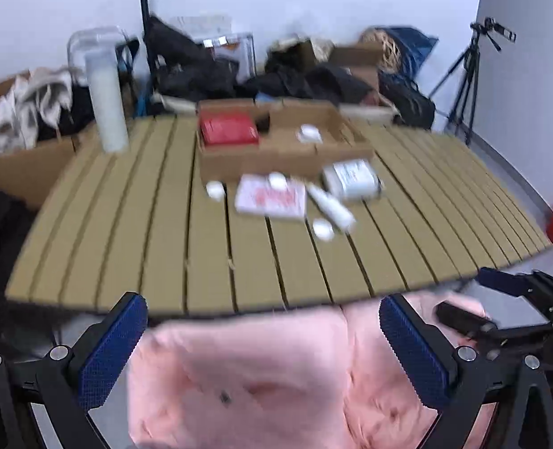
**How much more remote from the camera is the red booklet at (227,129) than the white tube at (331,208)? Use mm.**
102

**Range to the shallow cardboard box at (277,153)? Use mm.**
428

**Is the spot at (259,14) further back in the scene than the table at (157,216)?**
yes

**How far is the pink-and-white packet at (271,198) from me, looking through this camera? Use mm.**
412

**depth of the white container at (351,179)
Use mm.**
425

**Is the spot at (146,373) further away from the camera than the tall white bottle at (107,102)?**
no

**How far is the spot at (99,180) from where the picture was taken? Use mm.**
429

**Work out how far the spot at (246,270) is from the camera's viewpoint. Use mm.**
338

